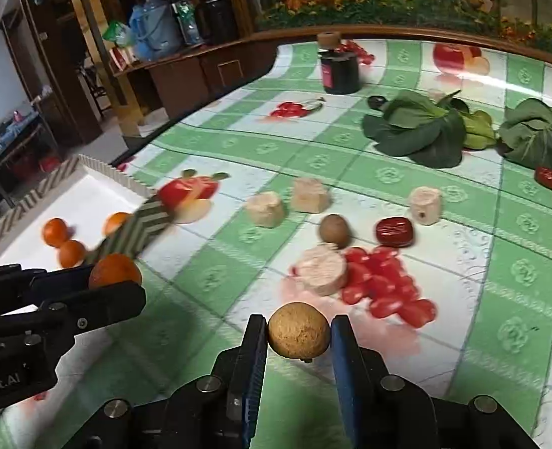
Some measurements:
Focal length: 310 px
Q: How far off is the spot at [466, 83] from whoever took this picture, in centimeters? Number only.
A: 35.4
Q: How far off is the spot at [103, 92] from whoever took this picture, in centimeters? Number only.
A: 367.6
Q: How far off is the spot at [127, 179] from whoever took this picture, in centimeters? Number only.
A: 27.7
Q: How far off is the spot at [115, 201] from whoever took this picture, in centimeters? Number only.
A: 31.0
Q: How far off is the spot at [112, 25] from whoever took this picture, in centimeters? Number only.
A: 140.9
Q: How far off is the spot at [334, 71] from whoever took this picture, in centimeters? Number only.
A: 39.1
